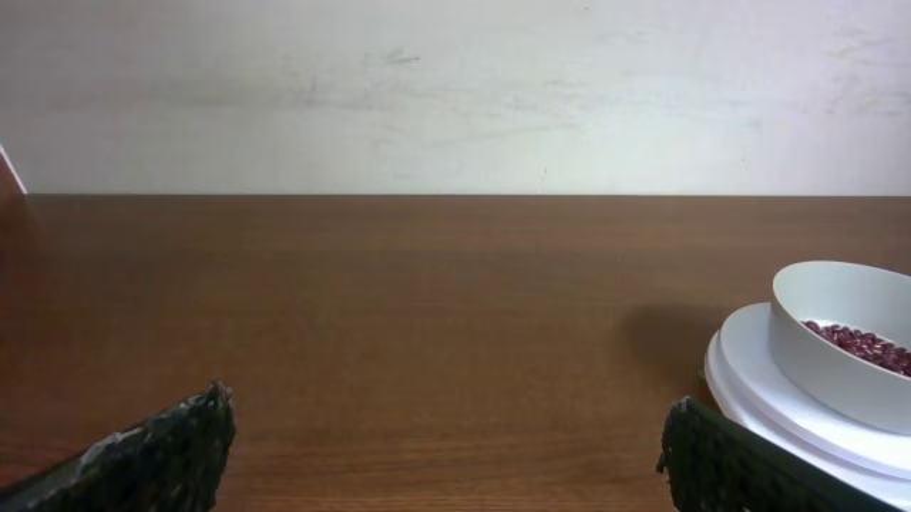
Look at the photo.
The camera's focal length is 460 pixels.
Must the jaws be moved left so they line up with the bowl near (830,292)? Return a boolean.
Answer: False
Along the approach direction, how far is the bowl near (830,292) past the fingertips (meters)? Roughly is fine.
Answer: Around 0.20 m.
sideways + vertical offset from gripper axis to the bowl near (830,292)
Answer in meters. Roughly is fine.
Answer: Right: 0.26 m; down: 0.09 m.
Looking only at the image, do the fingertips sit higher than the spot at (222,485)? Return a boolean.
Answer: True.
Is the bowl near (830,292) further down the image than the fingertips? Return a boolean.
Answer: False.
